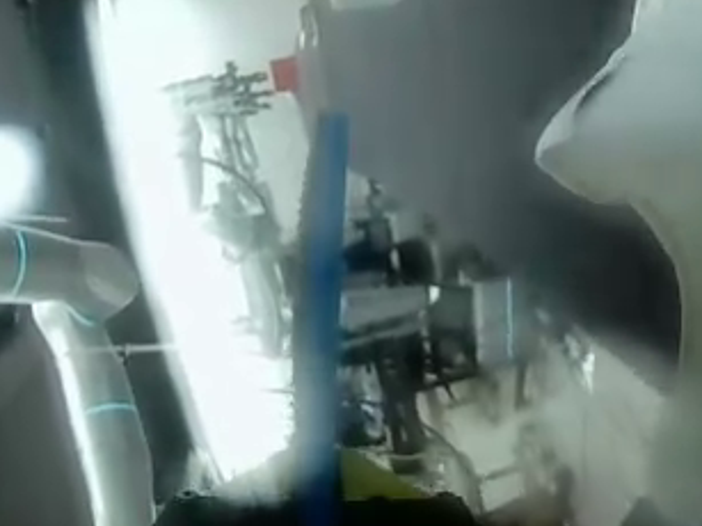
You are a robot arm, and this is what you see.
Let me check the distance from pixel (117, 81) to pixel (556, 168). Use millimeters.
5004

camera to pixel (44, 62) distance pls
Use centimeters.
395.2

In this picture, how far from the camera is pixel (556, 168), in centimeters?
12.5

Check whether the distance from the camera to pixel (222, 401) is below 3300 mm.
no

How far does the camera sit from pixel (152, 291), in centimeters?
470.1

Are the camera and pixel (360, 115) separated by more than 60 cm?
yes

